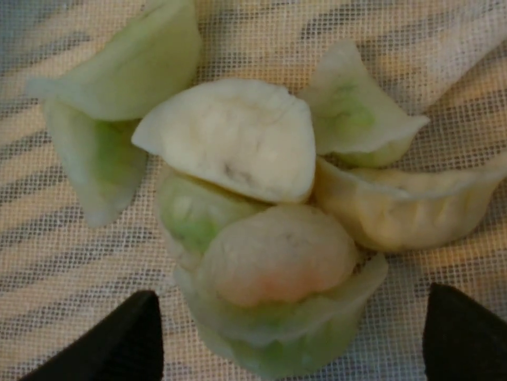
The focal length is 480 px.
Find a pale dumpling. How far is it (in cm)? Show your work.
Pixel: (403, 210)
Edge pixels: (318, 206), (490, 199)
Size in the image = sqrt((490 - 318)^2 + (206 - 199)^2) = 172 px
Physical size: about 4.2 cm
Distance from the camera = focal length * physical size / size in the image = 480 * 4.2 / 172 = 11.7 cm
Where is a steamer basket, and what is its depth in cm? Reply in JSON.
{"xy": [489, 64], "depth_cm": 13.5}
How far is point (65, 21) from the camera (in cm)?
15.8
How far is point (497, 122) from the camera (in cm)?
13.5
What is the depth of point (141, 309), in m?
0.104
